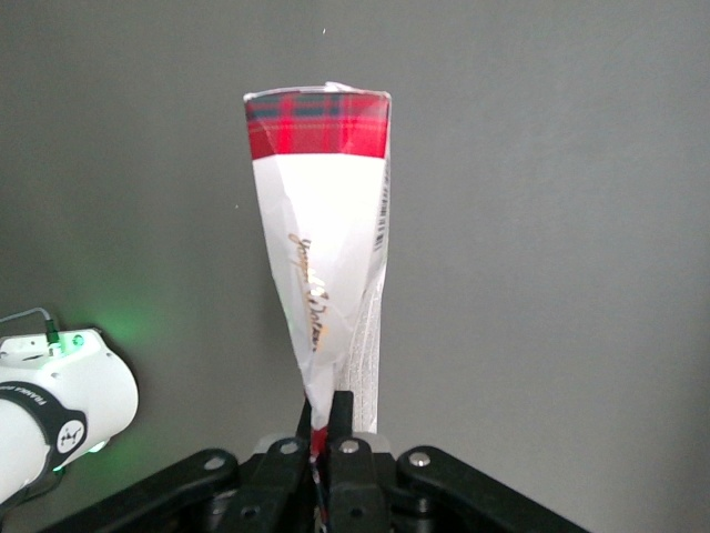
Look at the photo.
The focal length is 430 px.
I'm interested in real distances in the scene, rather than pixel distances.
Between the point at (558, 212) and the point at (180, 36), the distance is 0.519 m.
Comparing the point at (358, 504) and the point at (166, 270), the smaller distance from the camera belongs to the point at (358, 504).
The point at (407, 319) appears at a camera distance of 0.554 m.
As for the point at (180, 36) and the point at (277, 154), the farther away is the point at (180, 36).
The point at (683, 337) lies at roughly 0.507 m from the camera.
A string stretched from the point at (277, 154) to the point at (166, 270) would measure 0.533 m.
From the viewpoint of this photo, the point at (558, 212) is 0.508 m away.
